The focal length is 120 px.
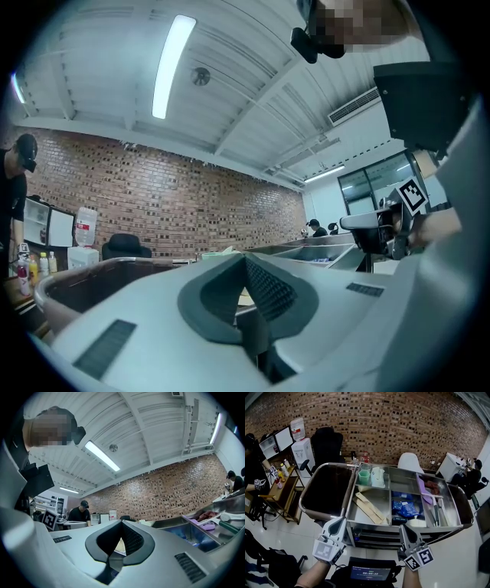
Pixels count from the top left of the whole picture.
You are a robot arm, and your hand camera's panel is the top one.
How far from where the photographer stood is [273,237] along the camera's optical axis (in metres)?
3.481

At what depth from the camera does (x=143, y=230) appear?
1.590m

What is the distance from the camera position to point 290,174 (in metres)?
4.266

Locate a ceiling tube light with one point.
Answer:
(172, 65)

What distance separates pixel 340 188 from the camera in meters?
4.005

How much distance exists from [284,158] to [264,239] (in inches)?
101.08

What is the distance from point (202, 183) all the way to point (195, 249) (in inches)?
57.08

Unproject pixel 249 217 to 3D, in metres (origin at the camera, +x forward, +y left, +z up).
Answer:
(3.114, -0.064, -0.621)

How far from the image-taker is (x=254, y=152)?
3376 millimetres

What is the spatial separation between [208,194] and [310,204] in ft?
14.429

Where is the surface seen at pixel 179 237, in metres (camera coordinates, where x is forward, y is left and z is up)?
(1.930, 1.300, -0.812)

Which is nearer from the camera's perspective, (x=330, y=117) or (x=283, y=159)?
(x=330, y=117)

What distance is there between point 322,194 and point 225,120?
15.407ft

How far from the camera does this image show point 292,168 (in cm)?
420.0

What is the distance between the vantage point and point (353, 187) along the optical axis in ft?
11.865

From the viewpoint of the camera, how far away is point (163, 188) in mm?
2049

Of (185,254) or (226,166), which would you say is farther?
(226,166)

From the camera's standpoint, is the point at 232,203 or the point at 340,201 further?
the point at 340,201
